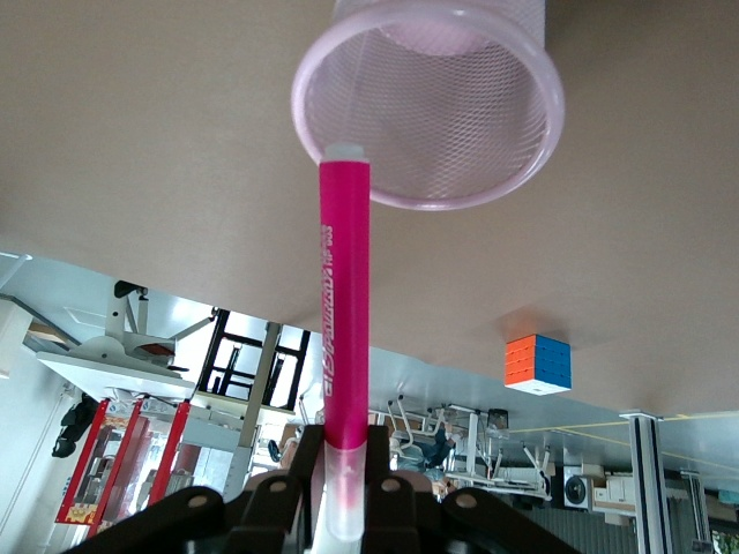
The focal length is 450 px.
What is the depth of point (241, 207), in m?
0.386
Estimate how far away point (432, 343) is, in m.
0.662
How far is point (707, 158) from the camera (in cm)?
26.4
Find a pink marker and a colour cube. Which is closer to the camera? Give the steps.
Pink marker: pixel (344, 335), depth ~ 13.2 cm
Colour cube: pixel (537, 364), depth ~ 54.8 cm
Compare the depths: 13.2 < 54.8
Closer to the camera: pink marker
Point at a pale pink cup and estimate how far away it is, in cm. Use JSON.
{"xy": [430, 110], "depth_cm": 19.9}
